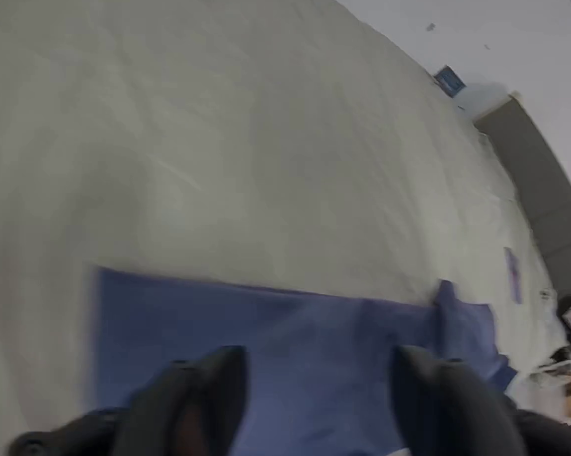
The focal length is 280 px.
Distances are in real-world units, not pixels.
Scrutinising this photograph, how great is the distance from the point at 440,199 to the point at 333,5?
0.679 metres

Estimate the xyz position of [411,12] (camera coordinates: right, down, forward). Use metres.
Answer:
(0.470, -0.862, 0.824)

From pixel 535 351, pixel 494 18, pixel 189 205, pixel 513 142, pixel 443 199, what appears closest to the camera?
pixel 189 205

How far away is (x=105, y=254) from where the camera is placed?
0.429 ft

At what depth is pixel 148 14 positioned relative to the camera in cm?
20.6

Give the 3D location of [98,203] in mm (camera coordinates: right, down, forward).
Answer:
(-105, -13, 137)

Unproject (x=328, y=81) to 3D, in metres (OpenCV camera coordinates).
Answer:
(0.056, -0.205, 0.355)

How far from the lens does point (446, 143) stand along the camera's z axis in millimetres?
608

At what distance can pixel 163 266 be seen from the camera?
0.148m

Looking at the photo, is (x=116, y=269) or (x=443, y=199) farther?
(x=443, y=199)

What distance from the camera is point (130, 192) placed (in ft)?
0.496

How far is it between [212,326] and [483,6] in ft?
4.620

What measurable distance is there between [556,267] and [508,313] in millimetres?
615

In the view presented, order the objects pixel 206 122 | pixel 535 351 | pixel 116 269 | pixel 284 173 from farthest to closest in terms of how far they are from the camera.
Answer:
1. pixel 535 351
2. pixel 284 173
3. pixel 206 122
4. pixel 116 269

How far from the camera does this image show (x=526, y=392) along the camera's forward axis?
4.647ft

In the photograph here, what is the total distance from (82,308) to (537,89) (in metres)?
1.926

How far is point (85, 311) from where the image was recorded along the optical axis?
0.380 feet

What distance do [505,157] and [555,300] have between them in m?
0.693

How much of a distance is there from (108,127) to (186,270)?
0.106 m

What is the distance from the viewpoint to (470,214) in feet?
1.648

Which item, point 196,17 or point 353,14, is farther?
point 353,14

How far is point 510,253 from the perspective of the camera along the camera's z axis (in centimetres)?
61.9

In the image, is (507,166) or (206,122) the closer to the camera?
(206,122)
